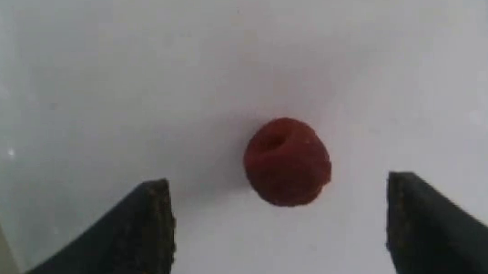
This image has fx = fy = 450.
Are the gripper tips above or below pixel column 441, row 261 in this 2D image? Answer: Above.
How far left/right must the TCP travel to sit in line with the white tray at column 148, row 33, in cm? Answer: Left: 4.1 cm.
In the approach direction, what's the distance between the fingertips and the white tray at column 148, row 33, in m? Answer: 0.039 m.
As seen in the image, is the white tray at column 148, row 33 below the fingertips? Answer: No.
